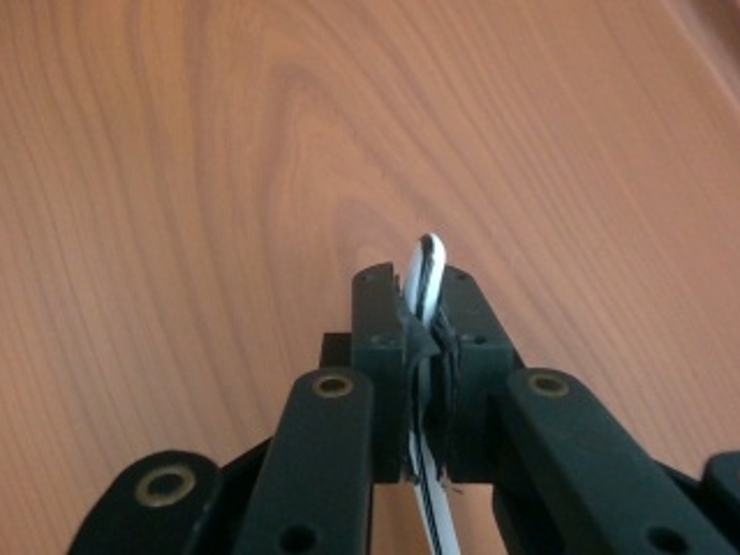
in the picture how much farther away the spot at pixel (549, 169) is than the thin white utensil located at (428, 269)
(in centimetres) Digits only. 5.2
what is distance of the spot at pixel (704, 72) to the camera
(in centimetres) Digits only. 14.7
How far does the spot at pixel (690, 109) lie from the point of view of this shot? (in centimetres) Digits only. 14.5
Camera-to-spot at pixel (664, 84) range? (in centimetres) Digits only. 14.7
